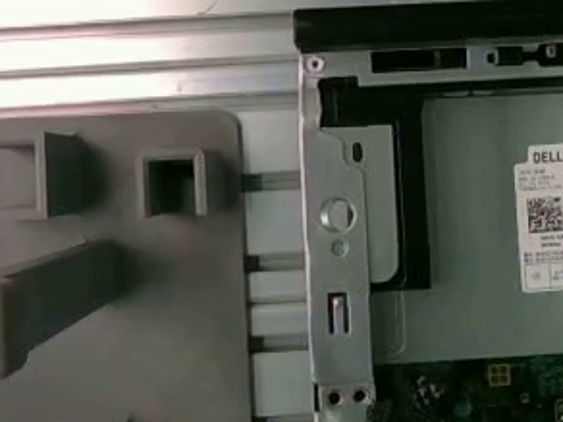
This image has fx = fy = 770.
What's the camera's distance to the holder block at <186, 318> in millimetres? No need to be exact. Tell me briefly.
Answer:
The distance between the lens and the holder block at <186, 318> is 384 mm.
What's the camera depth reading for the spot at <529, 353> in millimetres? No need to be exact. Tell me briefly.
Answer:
The spot at <529, 353> sits 220 mm from the camera.
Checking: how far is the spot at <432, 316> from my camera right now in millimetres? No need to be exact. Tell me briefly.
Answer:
The distance from the camera to the spot at <432, 316> is 221 mm.
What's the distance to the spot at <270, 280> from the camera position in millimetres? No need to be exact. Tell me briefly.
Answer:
The camera is separated from the spot at <270, 280> by 384 mm.
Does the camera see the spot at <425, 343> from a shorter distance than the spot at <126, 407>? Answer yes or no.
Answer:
Yes
